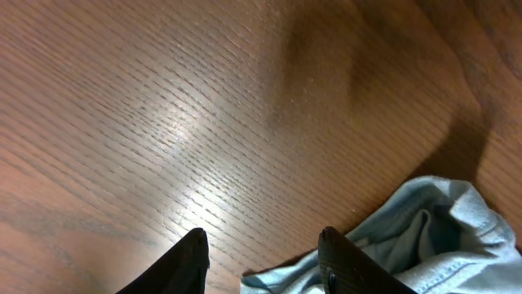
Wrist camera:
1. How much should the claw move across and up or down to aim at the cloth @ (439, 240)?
10.5 cm right; 4.6 cm down.
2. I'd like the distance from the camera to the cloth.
15.6 cm.
